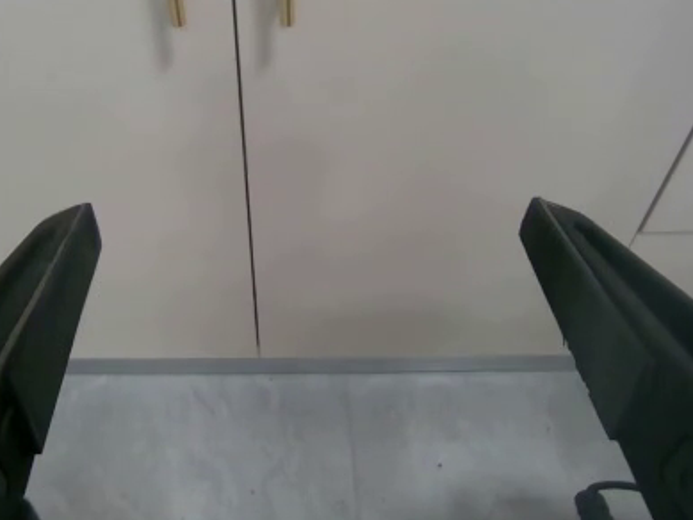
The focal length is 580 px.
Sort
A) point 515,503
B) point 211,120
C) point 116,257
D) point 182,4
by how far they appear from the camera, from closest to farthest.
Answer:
point 182,4 → point 211,120 → point 116,257 → point 515,503

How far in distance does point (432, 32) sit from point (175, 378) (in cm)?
56.4

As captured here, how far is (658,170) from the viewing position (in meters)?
0.578

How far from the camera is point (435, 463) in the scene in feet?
2.464

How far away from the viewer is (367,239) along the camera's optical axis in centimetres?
60.2

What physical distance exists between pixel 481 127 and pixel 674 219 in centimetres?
24.9

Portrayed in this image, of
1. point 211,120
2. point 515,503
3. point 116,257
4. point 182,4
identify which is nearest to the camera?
point 182,4

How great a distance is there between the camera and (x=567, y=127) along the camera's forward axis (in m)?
0.531

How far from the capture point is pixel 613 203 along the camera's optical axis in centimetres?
60.4

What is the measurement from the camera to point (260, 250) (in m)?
0.593

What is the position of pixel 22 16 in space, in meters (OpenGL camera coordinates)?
(-0.242, 0.183, -0.401)

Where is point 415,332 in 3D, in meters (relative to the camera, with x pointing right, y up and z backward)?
(0.081, -0.087, -0.722)

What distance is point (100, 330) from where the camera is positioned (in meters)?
0.665

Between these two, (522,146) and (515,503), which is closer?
(522,146)

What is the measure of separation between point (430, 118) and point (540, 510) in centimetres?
49.7

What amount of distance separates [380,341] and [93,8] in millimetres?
490

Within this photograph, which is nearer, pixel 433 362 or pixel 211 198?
pixel 211 198

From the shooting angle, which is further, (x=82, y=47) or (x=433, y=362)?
(x=433, y=362)

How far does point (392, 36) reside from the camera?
17.72 inches

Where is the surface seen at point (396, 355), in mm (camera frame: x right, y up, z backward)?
(60, -121, -758)

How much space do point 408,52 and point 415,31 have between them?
0.018 metres

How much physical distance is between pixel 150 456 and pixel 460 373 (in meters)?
0.433

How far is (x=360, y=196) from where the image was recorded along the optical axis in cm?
56.0
